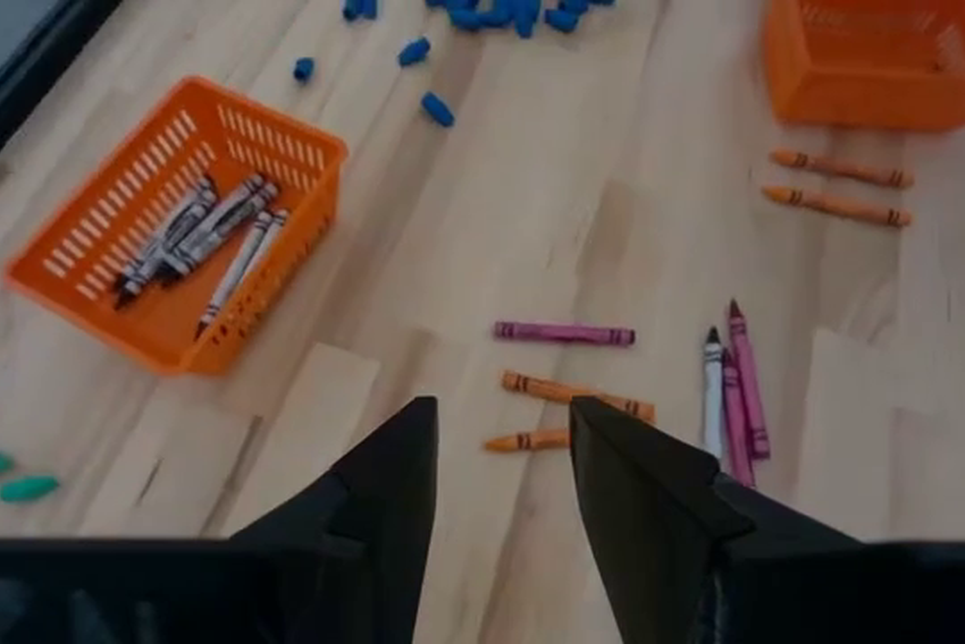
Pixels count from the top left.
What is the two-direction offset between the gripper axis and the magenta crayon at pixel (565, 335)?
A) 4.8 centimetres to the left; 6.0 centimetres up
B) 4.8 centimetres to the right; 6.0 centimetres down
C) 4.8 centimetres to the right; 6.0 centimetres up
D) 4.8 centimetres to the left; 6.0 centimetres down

B

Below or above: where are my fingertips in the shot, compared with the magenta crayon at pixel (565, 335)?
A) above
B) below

B

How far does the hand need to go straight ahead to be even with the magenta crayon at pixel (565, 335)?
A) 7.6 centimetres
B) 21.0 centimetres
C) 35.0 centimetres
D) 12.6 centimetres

B

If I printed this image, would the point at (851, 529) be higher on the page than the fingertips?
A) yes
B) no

B

